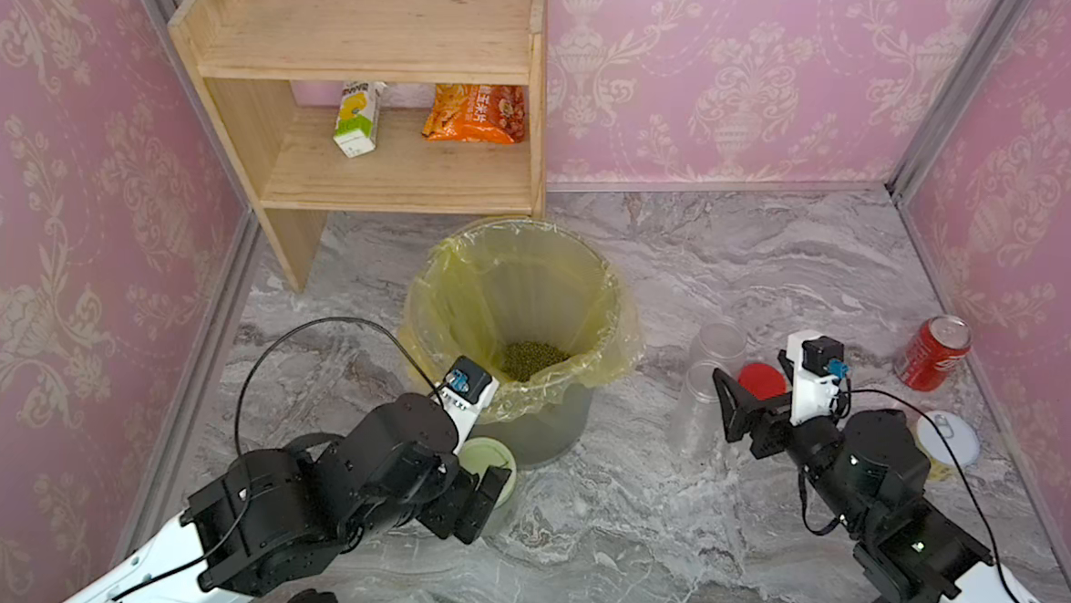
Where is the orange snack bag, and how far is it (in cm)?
(460, 113), 96.6 cm
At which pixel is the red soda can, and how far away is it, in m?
(939, 344), 0.901 m
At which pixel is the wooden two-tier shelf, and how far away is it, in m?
(333, 95), 0.990 m
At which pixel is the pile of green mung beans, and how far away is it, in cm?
(525, 358), 98.6 cm
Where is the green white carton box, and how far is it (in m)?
(355, 132), 0.945 m
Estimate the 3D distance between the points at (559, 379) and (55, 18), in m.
0.704
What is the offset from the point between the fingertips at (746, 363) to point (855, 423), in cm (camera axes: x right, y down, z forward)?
4.1, 2.4, -18.3
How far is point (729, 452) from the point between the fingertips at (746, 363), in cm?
19.3
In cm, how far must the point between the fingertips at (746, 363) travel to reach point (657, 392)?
21.3
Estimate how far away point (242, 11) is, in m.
0.832
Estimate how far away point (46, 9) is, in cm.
76.2
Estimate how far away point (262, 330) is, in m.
1.048
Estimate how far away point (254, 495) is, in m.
0.448
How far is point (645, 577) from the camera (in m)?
0.820
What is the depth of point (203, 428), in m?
0.951
